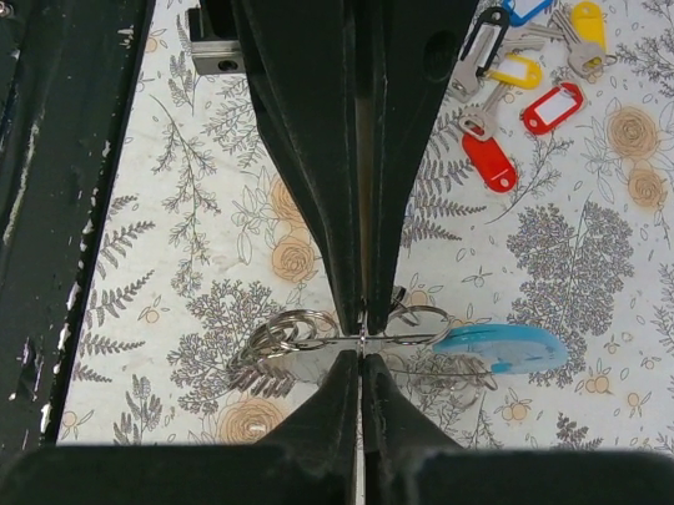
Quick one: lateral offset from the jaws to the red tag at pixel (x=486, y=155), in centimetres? Roughly 8.1 centimetres right.
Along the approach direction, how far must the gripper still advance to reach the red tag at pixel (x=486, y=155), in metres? Roughly 0.203 metres ahead of the tips.
